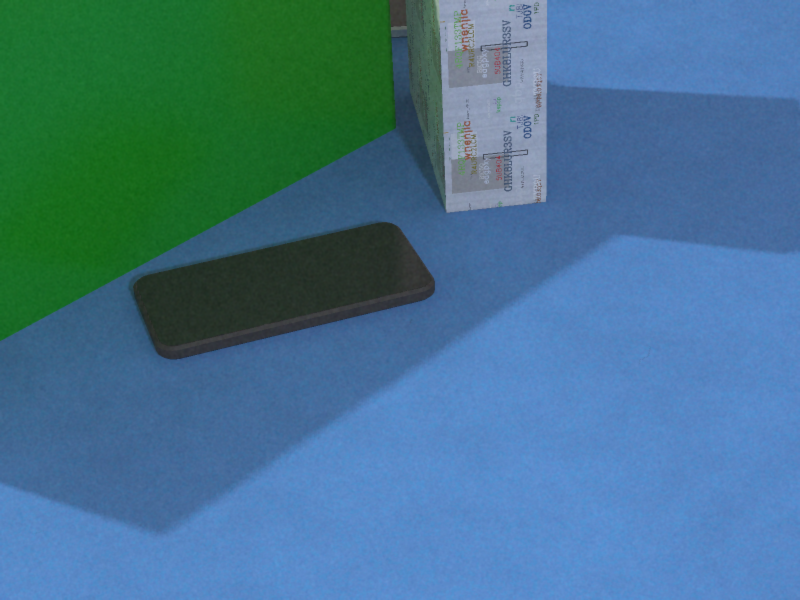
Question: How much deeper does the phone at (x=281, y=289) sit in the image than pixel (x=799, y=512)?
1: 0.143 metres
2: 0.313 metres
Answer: 1

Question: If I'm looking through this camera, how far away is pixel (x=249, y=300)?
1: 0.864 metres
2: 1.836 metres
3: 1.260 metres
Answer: 1

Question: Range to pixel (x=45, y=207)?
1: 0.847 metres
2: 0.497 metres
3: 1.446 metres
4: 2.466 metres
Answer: 1

